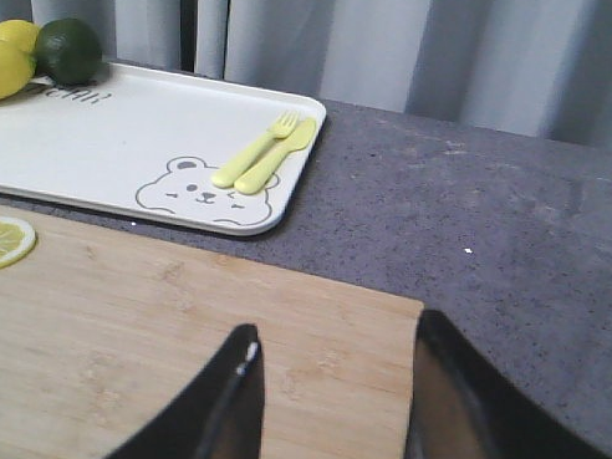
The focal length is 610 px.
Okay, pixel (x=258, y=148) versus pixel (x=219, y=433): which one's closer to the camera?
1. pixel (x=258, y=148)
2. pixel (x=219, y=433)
2. pixel (x=219, y=433)
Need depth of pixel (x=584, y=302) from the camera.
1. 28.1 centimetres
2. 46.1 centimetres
2. 46.1 centimetres
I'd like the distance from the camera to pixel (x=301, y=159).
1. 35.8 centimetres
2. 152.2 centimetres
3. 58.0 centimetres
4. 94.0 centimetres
3. 58.0 centimetres
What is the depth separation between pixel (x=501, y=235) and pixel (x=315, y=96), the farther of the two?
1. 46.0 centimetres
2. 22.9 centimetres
2. 22.9 centimetres
